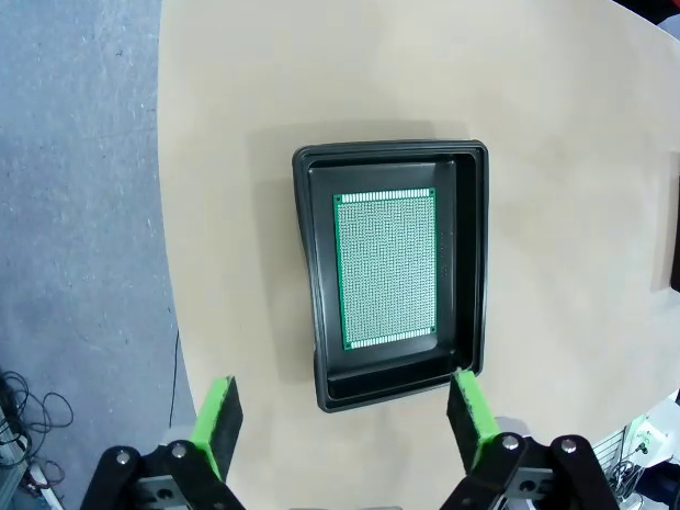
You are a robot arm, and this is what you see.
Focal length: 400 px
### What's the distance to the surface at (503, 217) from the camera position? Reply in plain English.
Close to 319 millimetres.

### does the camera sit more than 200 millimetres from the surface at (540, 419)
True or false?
True.

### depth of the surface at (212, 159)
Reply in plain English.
It's about 250 millimetres away.

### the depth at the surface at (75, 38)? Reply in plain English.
869 millimetres.

